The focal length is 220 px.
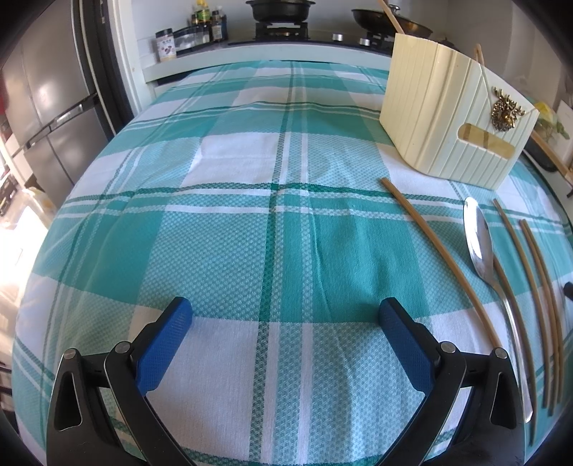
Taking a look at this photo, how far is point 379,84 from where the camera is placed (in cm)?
34.6

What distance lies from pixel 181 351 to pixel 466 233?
194 mm

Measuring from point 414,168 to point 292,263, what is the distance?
0.155 metres

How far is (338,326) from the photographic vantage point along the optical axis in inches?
4.04

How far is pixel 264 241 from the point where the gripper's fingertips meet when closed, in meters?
0.035

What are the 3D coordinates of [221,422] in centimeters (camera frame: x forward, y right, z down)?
(7.4, -3.0, 8.6)

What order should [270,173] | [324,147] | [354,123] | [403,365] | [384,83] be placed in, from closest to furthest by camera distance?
[403,365] < [270,173] < [324,147] < [354,123] < [384,83]

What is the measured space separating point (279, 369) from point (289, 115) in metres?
0.247

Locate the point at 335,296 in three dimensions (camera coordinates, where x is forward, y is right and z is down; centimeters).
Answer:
(11.2, 2.6, 3.1)

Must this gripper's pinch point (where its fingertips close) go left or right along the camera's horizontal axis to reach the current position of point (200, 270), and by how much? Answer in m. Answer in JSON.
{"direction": "left", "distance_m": 0.049}

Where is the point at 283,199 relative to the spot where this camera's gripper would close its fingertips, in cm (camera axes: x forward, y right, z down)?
(2.1, -0.1, -6.1)

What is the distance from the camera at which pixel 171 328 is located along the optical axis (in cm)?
8.3

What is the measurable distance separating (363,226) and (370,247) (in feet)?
0.053

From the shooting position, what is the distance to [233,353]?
9.5cm

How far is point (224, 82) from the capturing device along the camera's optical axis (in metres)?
0.342

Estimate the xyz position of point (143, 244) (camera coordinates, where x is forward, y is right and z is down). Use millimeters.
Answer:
(131, -98, 5)

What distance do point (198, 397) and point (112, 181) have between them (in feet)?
0.705

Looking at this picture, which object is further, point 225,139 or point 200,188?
point 225,139

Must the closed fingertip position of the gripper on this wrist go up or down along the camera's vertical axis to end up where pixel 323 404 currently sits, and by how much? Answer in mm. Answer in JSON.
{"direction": "down", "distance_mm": 43}

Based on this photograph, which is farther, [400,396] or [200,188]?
[200,188]

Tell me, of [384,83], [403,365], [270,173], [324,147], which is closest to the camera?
[403,365]

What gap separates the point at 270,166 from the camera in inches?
6.83

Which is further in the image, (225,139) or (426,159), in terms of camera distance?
(225,139)

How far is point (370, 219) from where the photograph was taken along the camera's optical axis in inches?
5.62

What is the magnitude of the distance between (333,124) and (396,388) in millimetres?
244

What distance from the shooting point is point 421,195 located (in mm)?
158

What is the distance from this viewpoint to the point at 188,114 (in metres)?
0.252
